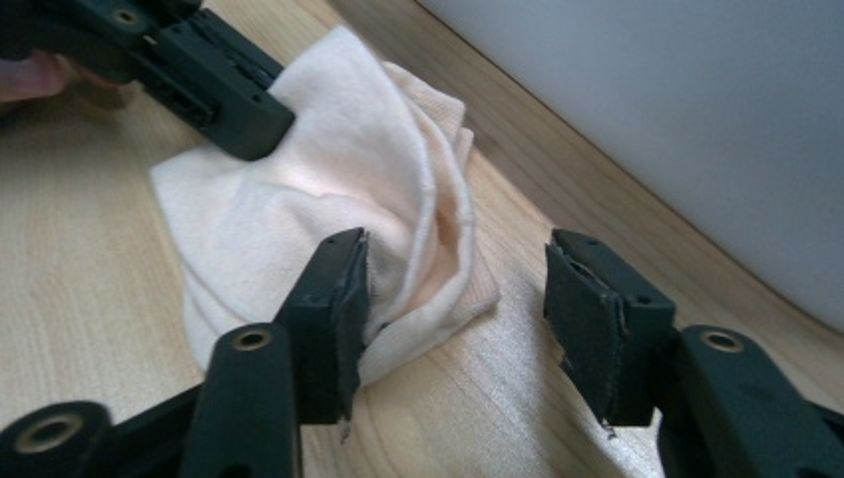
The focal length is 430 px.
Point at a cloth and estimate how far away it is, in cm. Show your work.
Position in the image: (329, 180)
Edge pixels: (176, 246), (465, 179)
Size in pixels = √((465 - 176)² + (246 - 179)²) = 297 px
Actual size ≈ 7.2 cm
Depth = focal length × actual size / size in pixels = 430 × 7.2 / 297 = 10.4 cm
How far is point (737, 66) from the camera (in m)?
0.083
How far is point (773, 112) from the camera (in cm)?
8.2
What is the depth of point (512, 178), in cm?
13.6
